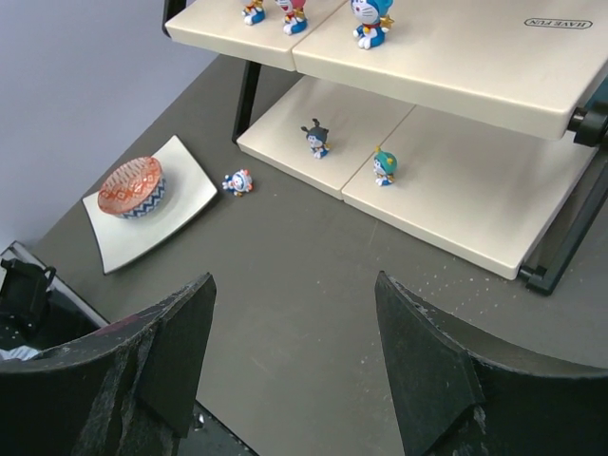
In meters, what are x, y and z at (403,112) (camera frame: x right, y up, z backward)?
(0.146, 0.174, -0.545)

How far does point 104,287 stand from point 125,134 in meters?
0.385

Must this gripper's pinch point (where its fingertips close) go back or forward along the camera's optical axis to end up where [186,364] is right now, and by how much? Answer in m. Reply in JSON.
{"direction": "back", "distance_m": 0.038}

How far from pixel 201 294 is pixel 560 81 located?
24.2 centimetres

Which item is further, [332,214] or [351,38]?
[332,214]

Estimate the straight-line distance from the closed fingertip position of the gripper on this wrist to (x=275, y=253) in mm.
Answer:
362

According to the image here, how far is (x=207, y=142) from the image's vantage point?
69.6 cm

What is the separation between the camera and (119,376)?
7.0 centimetres

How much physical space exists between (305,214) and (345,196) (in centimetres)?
6.5

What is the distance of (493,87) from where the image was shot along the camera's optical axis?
23.7 centimetres

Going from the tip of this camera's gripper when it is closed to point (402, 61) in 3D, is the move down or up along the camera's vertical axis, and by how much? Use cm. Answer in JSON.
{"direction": "up", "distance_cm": 14.9}

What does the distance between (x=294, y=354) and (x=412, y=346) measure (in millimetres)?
344

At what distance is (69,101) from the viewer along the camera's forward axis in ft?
2.313

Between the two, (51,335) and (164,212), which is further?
(164,212)

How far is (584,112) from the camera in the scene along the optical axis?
21.2 cm

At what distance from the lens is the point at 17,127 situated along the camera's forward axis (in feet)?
2.157

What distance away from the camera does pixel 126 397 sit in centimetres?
7.4

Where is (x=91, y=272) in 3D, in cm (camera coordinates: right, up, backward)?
(-34.7, -6.7, -60.4)

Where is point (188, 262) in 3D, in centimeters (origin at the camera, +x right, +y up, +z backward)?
(-17.0, -4.7, -54.9)

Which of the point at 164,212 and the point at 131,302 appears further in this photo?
the point at 164,212

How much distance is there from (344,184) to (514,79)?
0.281 metres

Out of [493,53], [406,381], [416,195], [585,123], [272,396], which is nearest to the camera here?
[406,381]

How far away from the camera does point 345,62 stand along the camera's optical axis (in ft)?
0.990

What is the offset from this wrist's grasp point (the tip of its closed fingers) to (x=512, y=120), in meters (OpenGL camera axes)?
(0.136, 0.091, -0.085)

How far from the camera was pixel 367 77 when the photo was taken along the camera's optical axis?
295 mm

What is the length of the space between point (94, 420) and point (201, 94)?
2.730ft

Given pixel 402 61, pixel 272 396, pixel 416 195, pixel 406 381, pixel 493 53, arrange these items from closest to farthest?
pixel 406 381 < pixel 493 53 < pixel 402 61 < pixel 272 396 < pixel 416 195
